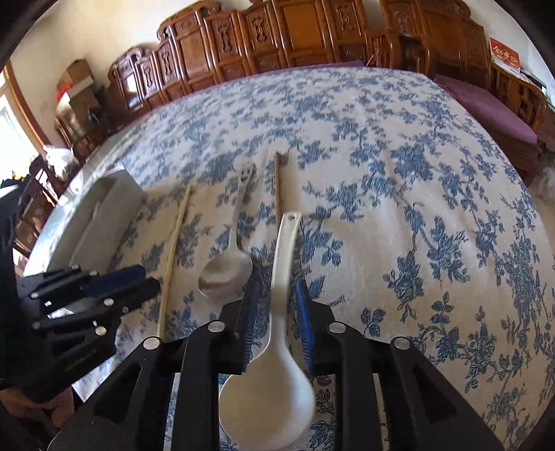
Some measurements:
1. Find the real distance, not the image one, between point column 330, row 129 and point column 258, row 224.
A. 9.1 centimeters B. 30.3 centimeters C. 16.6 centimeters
C. 16.6 centimeters
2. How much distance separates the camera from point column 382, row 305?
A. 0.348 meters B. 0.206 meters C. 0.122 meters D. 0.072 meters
C. 0.122 meters
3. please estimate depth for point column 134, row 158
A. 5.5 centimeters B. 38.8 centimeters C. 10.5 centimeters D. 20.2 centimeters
B. 38.8 centimeters
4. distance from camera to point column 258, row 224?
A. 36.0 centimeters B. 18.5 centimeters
B. 18.5 centimeters
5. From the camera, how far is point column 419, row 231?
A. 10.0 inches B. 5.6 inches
B. 5.6 inches
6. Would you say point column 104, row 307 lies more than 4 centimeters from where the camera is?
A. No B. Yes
B. Yes
